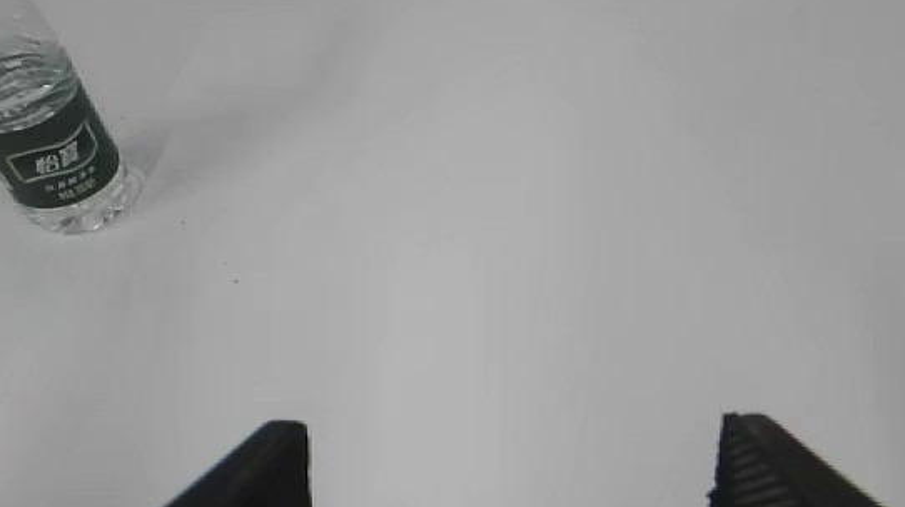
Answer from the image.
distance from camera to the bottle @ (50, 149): 38.5 centimeters
